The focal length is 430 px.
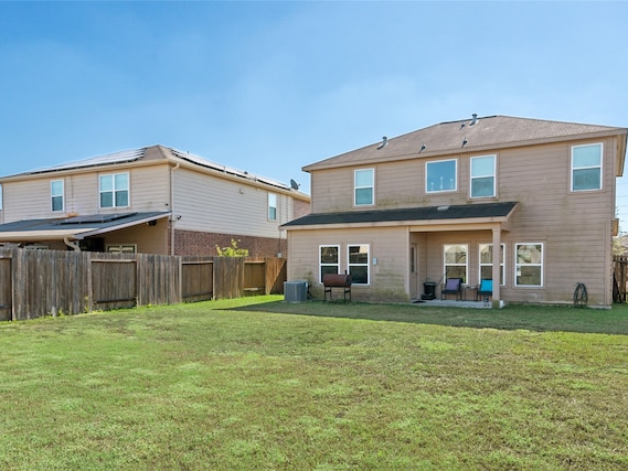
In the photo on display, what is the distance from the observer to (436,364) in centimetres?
596

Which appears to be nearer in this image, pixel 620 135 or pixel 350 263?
pixel 620 135

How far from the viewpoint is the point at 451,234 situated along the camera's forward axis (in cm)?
1555

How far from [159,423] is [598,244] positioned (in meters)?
13.6

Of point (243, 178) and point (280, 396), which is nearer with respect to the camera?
point (280, 396)

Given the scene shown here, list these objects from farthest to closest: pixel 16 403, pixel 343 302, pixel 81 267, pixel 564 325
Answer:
pixel 343 302
pixel 81 267
pixel 564 325
pixel 16 403

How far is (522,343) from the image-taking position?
24.4 ft

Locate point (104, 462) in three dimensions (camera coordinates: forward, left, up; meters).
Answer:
(3.13, 1.52, -1.65)

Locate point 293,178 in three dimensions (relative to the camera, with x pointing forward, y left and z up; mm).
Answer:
(27611, 1343, 3673)

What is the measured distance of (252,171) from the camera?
2524cm

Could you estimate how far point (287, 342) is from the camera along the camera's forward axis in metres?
7.65

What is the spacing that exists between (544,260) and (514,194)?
2.34m

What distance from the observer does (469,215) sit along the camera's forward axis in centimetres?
1356

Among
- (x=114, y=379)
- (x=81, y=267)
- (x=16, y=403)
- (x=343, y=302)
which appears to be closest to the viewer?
(x=16, y=403)

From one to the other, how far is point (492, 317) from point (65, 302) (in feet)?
37.4

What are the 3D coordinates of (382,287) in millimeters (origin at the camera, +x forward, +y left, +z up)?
(15107, -2395, -1816)

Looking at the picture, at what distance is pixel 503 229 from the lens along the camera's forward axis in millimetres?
13540

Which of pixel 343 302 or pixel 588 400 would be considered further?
pixel 343 302

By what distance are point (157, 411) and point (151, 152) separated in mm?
17814

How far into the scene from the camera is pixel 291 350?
23.0 feet

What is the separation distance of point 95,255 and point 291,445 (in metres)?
11.4

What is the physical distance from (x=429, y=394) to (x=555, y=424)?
1227 mm

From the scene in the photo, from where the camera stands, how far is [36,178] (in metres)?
21.6
